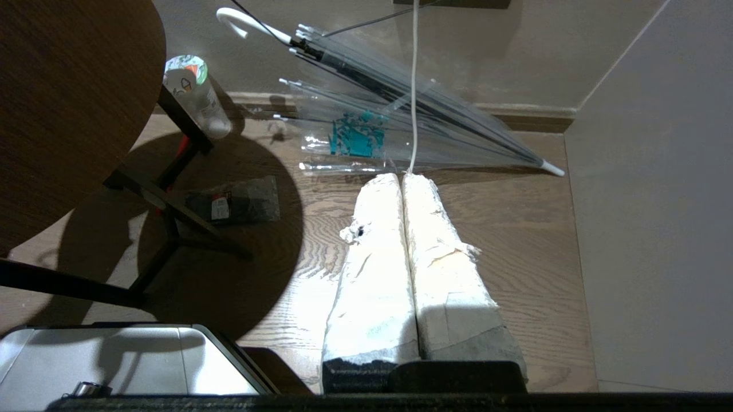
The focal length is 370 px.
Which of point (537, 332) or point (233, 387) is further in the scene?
point (537, 332)

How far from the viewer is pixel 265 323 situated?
0.72 m

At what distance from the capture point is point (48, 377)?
1.480 feet

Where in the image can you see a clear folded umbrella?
[401, 109]

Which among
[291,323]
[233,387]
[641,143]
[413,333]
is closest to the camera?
[413,333]

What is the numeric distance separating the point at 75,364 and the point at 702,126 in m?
0.84

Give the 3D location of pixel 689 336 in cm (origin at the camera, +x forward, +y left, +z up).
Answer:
(47.8, -42.0, -16.8)

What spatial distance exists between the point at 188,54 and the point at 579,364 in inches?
37.81

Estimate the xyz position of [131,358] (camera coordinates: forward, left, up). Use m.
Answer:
(0.456, 0.293, -0.186)

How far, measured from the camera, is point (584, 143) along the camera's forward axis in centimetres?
75.8

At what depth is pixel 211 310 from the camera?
72.8 centimetres

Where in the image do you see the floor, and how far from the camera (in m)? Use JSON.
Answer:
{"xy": [515, 241], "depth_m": 0.773}

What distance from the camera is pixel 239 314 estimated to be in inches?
28.56

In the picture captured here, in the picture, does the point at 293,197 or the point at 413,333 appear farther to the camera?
the point at 293,197

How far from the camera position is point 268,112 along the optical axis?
33.71 inches

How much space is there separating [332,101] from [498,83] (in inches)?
13.22

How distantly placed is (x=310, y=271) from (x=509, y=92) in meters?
0.55

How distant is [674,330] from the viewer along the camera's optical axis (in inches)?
19.81

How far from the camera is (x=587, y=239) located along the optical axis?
731mm
